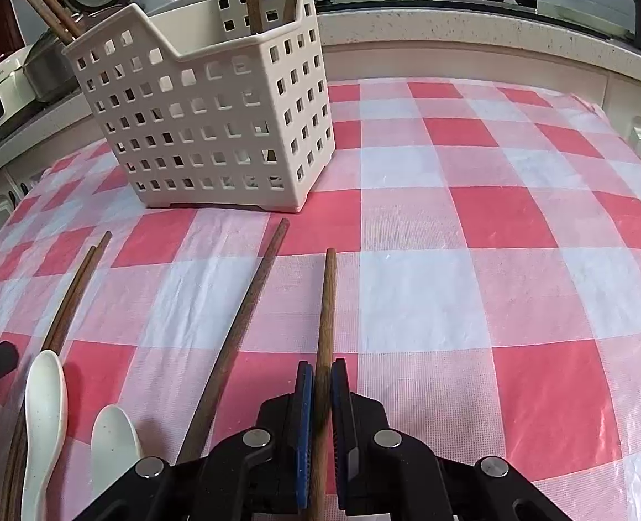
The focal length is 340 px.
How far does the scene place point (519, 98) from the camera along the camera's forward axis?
313 mm

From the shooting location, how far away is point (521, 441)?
0.096m

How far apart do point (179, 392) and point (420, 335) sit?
10.8 cm

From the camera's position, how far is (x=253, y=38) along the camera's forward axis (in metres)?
0.127

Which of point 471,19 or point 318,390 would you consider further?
point 471,19

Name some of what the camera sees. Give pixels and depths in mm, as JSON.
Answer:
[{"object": "brown wooden chopstick", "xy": [326, 311], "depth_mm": 150}]

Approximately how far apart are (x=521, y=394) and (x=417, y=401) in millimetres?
43

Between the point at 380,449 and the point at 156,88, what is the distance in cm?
19.9

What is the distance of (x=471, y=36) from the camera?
12.10 inches

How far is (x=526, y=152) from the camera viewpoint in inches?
8.91

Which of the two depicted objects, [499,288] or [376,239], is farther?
[376,239]

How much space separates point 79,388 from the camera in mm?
140

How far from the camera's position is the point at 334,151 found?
255 mm

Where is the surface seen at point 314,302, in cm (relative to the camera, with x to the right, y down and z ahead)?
(-0.3, 1.9, 15.7)

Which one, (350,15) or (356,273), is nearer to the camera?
(356,273)

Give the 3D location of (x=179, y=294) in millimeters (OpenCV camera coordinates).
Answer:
(-77, 17, 174)

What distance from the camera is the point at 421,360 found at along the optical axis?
0.420ft

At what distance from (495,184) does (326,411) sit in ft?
0.581
